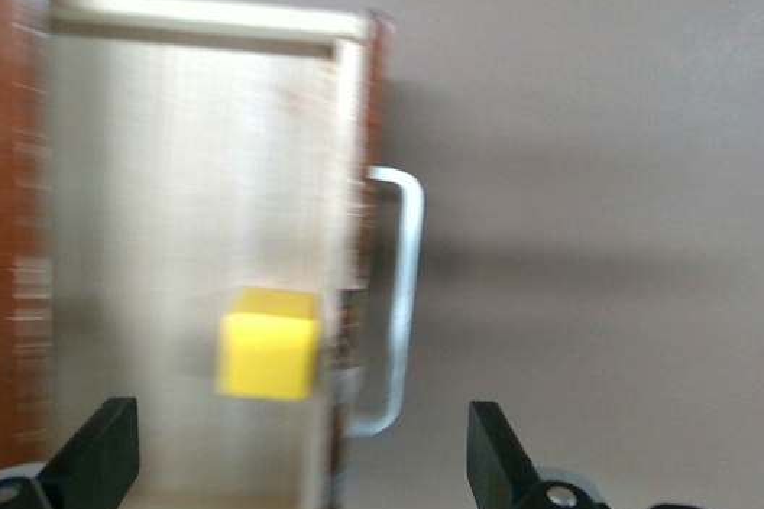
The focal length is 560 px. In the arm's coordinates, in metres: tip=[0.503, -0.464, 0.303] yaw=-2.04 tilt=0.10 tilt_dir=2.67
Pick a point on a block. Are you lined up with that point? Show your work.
Block: pixel (269, 331)
Spot straight below the gripper: (323, 249)
Error right in the picture ≈ -0.031 m
Error up in the picture ≈ -0.039 m
Picture right, in the arm's axes = (cos(yaw), sin(yaw)) = (cos(-2.04), sin(-2.04)) = (-0.452, -0.892)
Picture up, in the arm's axes = (-sin(yaw), cos(yaw)) = (0.892, -0.452)
Move = error right * picture right + error up * picture up = -0.031 * (-0.452, -0.892) + (-0.039) * (0.892, -0.452) = (-0.021, 0.045) m
Goal = tip + move = (0.503, -0.464) + (-0.021, 0.045) = (0.482, -0.419) m
Length of the move = sqrt((-0.021)^2 + 0.045^2) = 0.050 m
Lined up (within 0.02 m)? 0.050 >= 0.02, so no
